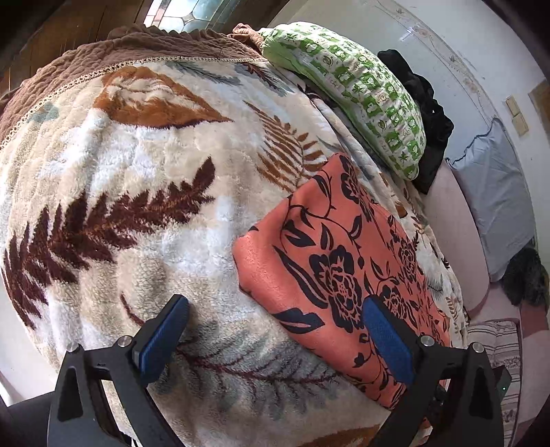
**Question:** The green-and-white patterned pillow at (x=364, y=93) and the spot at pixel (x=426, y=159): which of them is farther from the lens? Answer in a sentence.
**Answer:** Checking the green-and-white patterned pillow at (x=364, y=93) against the spot at pixel (x=426, y=159), the farther from the camera turns out to be the spot at pixel (x=426, y=159).

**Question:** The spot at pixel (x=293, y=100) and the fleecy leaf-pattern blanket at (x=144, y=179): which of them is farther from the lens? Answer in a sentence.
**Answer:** Checking the spot at pixel (x=293, y=100) against the fleecy leaf-pattern blanket at (x=144, y=179), the farther from the camera turns out to be the spot at pixel (x=293, y=100).

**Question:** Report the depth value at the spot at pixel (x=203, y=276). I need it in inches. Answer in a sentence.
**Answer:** Looking through the camera, the spot at pixel (x=203, y=276) is about 4.9 inches away.

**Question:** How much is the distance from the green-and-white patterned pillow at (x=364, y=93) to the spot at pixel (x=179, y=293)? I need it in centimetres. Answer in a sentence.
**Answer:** The Euclidean distance from the green-and-white patterned pillow at (x=364, y=93) to the spot at pixel (x=179, y=293) measures 48.7 centimetres.

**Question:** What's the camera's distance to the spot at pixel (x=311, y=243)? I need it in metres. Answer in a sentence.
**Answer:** From the lens, the spot at pixel (x=311, y=243) is about 0.151 metres away.

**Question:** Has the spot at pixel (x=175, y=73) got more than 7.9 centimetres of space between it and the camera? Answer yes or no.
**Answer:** yes

